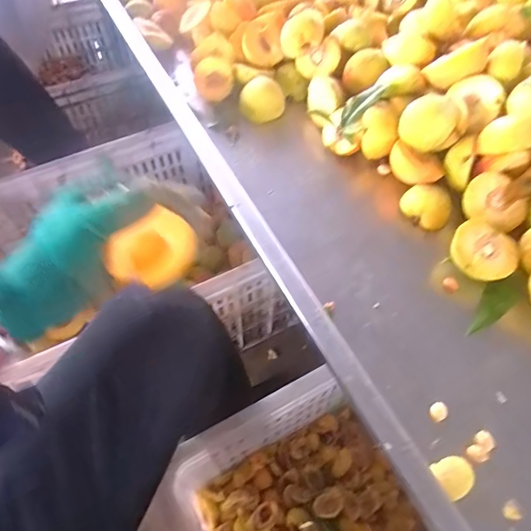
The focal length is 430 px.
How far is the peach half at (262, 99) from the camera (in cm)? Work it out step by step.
Edges: (260, 74), (260, 124)
Real size ≈ 6.8 cm
Size in the image = 124 - 74 = 50 px
Depth = focal length · real size / size in the image = 430 · 6.8 / 50 = 58.5 cm
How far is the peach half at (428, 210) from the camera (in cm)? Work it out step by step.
Edges: (399, 208), (452, 208)
Real size ≈ 6.1 cm
Size in the image = 452 - 399 = 53 px
Depth = focal length · real size / size in the image = 430 · 6.1 / 53 = 49.5 cm
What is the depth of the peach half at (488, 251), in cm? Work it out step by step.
Edges: (449, 251), (518, 251)
Real size ≈ 7.2 cm
Size in the image = 518 - 449 = 69 px
Depth = focal length · real size / size in the image = 430 · 7.2 / 69 = 44.9 cm
